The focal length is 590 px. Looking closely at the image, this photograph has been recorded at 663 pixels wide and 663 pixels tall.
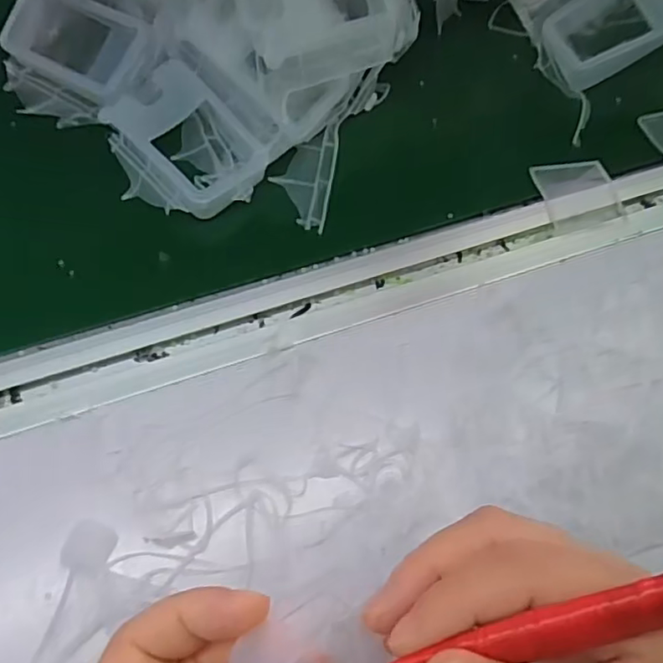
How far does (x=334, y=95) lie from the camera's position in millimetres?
365

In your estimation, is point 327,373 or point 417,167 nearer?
point 327,373

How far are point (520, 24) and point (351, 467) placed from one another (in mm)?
342

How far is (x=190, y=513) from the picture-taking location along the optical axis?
0.864 ft

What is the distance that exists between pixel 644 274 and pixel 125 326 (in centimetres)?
28.5

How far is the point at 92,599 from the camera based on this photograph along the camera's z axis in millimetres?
248

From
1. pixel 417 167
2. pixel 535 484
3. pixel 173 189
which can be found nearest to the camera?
pixel 535 484

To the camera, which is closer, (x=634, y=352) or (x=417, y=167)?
(x=634, y=352)

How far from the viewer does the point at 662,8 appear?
387 mm

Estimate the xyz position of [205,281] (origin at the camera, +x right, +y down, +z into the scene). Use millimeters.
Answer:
(-70, -28, 327)

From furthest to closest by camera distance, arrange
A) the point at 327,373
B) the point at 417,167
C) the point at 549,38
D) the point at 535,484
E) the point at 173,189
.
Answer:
the point at 417,167 > the point at 549,38 > the point at 173,189 > the point at 327,373 > the point at 535,484

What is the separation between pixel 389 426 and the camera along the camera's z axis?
11.16 inches

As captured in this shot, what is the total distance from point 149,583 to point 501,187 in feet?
1.165

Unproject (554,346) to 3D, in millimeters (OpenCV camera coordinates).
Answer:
(115, 8, 304)

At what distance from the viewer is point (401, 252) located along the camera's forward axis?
33.9 centimetres

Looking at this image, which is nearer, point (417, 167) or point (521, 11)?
point (521, 11)

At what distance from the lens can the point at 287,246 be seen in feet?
1.106

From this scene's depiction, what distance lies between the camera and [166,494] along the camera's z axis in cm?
26.6

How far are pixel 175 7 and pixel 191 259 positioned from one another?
0.518ft

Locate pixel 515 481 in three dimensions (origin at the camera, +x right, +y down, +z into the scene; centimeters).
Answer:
(8.3, 6.8, 26.6)

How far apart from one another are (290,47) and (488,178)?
0.649 ft

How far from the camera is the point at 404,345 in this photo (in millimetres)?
301
